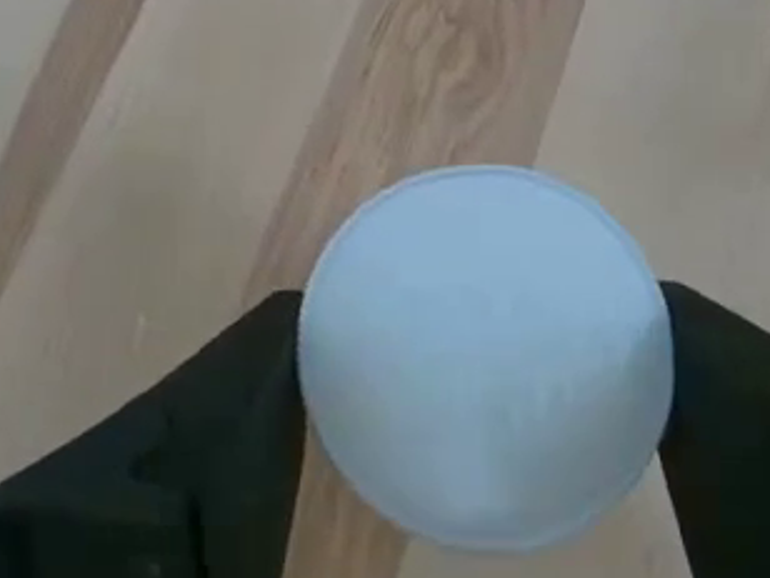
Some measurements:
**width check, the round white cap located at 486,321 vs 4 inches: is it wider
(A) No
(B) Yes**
A

